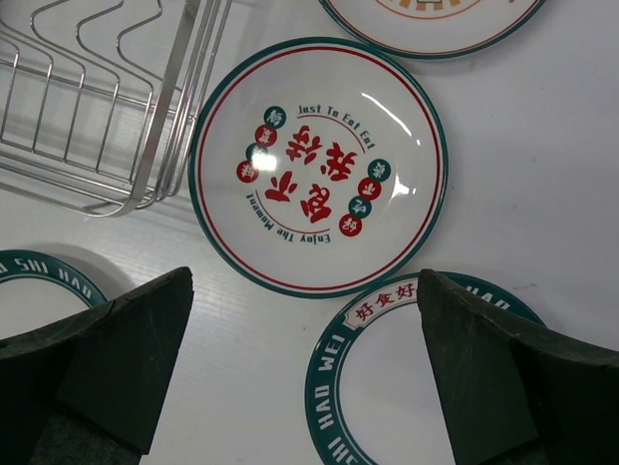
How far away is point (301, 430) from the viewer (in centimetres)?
33.3

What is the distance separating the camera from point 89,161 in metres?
0.343

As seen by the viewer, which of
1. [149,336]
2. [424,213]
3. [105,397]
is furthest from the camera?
[424,213]

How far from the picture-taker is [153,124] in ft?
0.762

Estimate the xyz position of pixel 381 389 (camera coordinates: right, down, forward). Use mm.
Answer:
(58, 128, 318)

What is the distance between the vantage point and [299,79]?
0.313 meters

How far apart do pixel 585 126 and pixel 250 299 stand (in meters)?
0.302

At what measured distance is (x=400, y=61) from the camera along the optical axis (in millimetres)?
310

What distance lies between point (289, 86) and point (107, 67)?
162mm

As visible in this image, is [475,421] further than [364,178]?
No

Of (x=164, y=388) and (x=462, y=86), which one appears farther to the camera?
(x=462, y=86)

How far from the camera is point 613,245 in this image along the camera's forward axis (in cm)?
29.8

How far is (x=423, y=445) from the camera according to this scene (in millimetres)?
315

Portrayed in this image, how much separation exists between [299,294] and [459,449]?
0.210 meters

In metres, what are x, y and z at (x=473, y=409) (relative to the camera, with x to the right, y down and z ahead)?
(0.040, 0.043, 0.094)

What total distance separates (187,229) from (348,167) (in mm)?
146

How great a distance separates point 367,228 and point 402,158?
6.2cm

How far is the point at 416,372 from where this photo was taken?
314 mm

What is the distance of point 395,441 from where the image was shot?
0.318 metres

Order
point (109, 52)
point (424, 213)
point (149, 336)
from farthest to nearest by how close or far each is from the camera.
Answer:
1. point (109, 52)
2. point (424, 213)
3. point (149, 336)

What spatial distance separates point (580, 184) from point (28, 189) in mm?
467

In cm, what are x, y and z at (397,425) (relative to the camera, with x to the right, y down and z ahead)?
(7.1, 15.7, 31.8)

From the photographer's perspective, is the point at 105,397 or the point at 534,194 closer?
the point at 105,397
